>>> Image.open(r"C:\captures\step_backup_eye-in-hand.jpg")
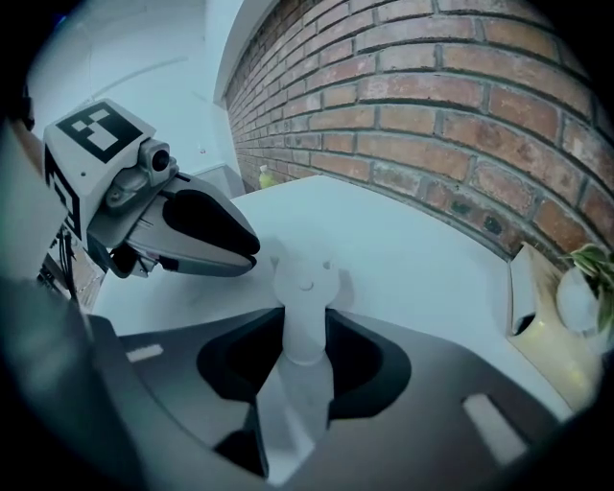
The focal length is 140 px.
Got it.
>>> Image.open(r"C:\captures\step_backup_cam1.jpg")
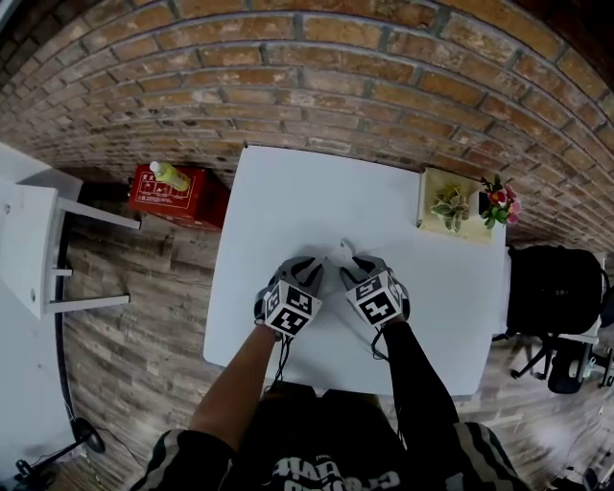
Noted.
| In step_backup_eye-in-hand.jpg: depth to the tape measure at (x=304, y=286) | 11.4 centimeters |
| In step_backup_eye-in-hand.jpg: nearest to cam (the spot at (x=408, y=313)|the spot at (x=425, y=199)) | the spot at (x=408, y=313) |
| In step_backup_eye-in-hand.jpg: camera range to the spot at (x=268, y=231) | 20.7 centimeters |
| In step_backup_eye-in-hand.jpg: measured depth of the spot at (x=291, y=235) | 19.5 centimeters |
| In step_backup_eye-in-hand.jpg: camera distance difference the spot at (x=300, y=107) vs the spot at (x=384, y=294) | 25.3 centimeters |
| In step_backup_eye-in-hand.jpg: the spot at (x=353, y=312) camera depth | 10.9 centimeters |
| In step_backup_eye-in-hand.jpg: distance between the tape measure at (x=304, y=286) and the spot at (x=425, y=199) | 26.4 centimeters |
